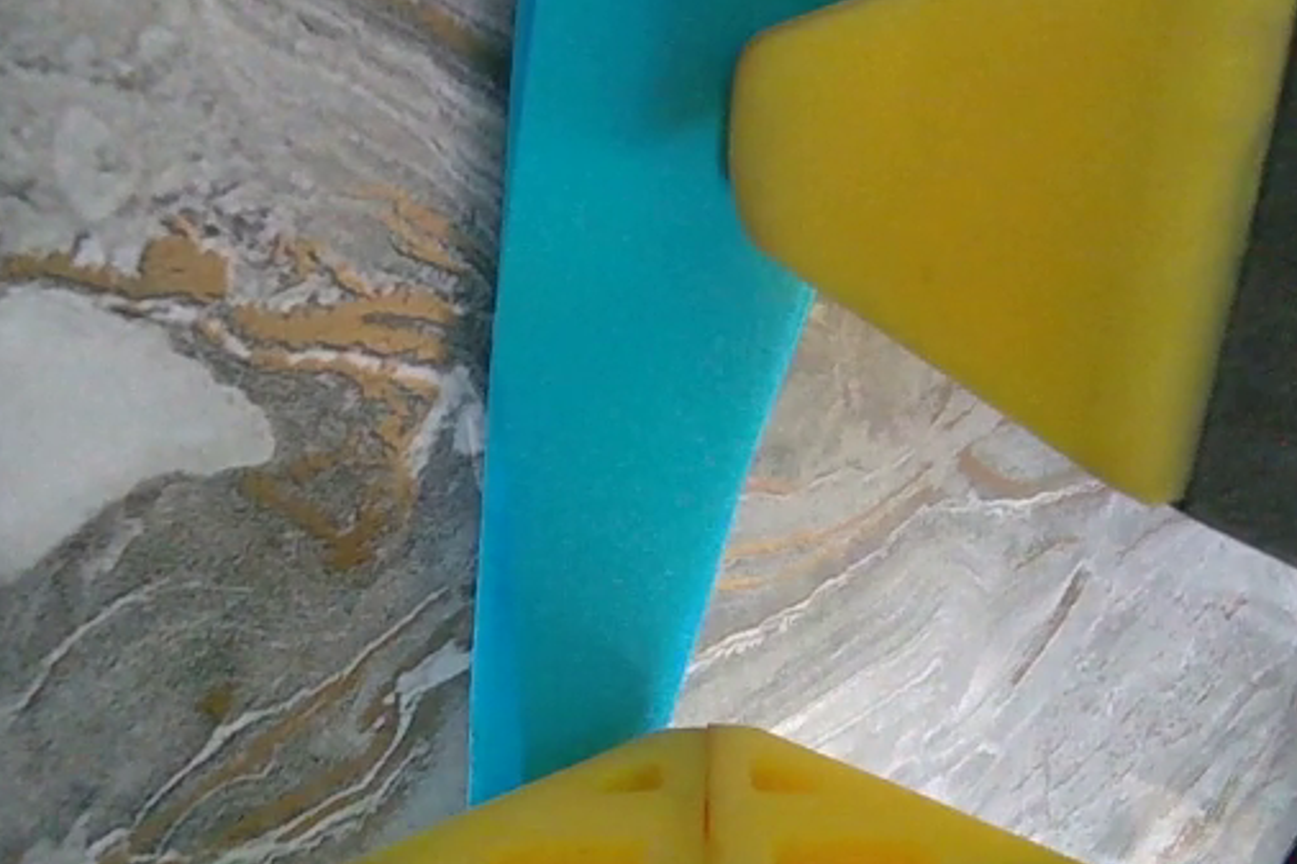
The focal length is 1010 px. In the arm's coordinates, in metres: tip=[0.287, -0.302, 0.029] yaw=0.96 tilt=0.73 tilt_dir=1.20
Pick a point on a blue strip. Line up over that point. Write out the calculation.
Blue strip: at (624, 355)
Where the gripper would land: (628, 732)
Error right in the picture ≈ 0.000 m
Error up in the picture ≈ 0.038 m
Picture right, in the arm's axes = (cos(yaw), sin(yaw)) = (cos(0.96), sin(0.96)) = (0.574, 0.819)
Picture up, in the arm's axes = (-sin(yaw), cos(yaw)) = (-0.819, 0.574)
Move = error right × picture right + error up × picture up = 0.000 × (0.574, 0.819) + 0.038 × (-0.819, 0.574) = (-0.031, 0.022) m
New position = tip + move = (0.287, -0.302) + (-0.031, 0.022) = (0.256, -0.280) m
Distance to move = √((-0.031)² + 0.022²) = 0.038 m
Lined up to begin with (within 0.02 m)? 0.038 ≥ 0.02, so no
